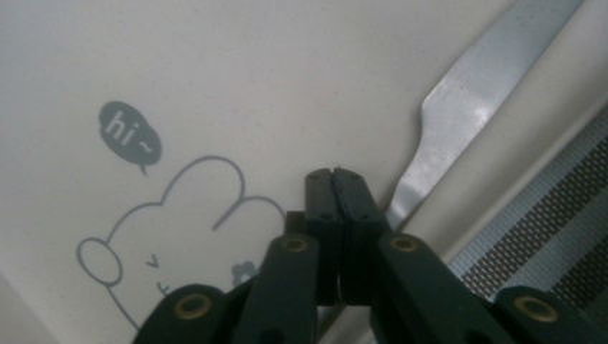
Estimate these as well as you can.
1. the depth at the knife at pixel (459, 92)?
The camera sees the knife at pixel (459, 92) at a depth of 112 millimetres.
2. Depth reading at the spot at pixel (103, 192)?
The depth of the spot at pixel (103, 192) is 124 millimetres.
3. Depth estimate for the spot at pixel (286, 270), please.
The distance between the camera and the spot at pixel (286, 270) comes out to 62 millimetres.
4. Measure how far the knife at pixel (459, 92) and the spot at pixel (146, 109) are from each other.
In the real scene, the knife at pixel (459, 92) and the spot at pixel (146, 109) are separated by 119 millimetres, point to point.
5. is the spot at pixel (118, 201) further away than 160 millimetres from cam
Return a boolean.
false
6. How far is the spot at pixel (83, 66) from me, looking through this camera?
The camera is separated from the spot at pixel (83, 66) by 128 millimetres.
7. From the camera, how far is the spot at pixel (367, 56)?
The scene depth at the spot at pixel (367, 56) is 117 millimetres.
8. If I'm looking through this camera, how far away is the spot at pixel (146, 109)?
The spot at pixel (146, 109) appears at a camera distance of 124 millimetres.
